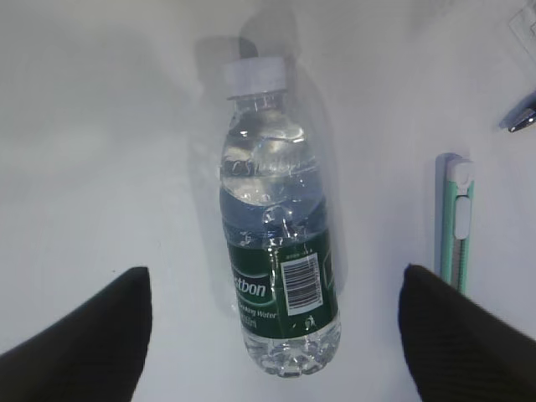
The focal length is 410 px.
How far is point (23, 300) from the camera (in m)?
0.275
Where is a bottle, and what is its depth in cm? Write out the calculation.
Pixel: (272, 200)
Endpoints: (252, 58), (297, 375)
Size in the image = √((297 - 252)² + (375 - 58)²) = 320 px
True size ≈ 17.3 cm
Depth = focal length × true size / size in the image = 410 × 17.3 / 320 = 22.2 cm
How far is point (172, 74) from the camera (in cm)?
24.0
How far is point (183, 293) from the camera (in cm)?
27.8
